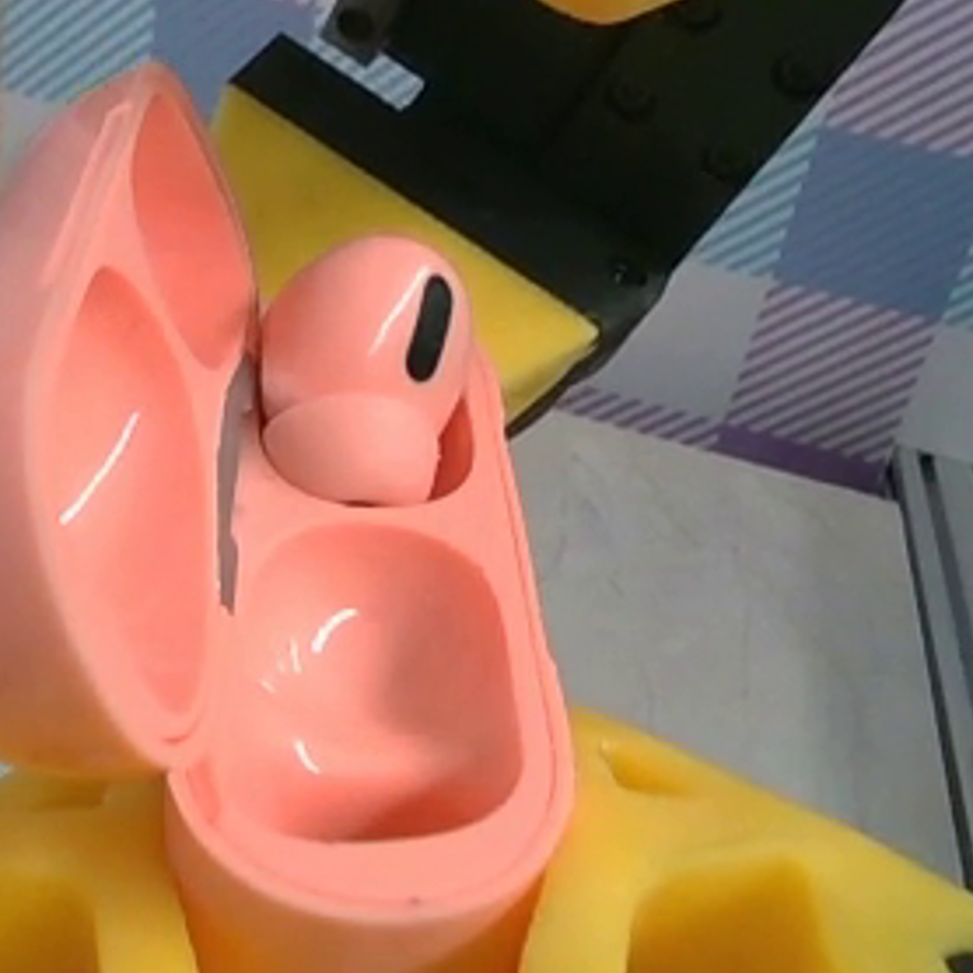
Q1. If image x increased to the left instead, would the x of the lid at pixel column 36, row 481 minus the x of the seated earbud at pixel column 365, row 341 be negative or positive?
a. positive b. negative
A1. a

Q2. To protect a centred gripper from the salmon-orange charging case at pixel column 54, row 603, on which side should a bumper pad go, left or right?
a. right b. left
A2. b

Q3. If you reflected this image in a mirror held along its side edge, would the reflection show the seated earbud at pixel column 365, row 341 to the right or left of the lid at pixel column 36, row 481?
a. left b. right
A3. a

